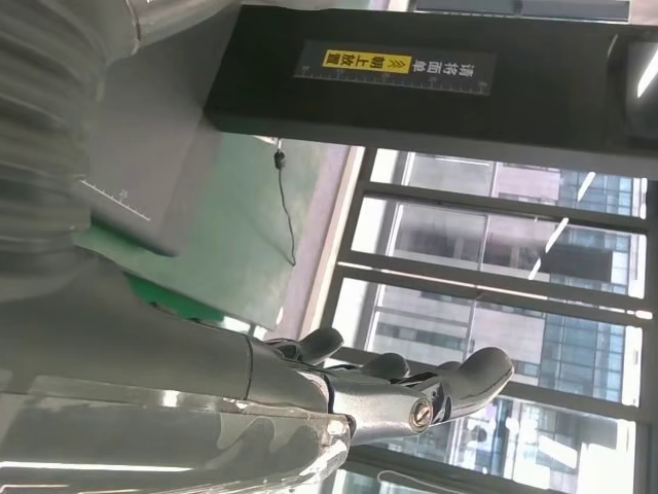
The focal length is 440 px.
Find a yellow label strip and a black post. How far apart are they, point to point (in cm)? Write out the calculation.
Yellow label strip: pixel (398, 66), depth ≈ 43.4 cm
Black post: pixel (535, 87), depth ≈ 40.7 cm
Offset across the image ≈ 13.0 cm
Depth offset = 43.4 − 40.7 = 2.7 cm
Straight-line distance = √(offset across the image² + depth offset²) = √(13.0² + 2.7²) = 13.3 cm
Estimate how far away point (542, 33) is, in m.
0.423
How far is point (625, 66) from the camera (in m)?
0.401
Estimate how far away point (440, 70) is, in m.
0.426
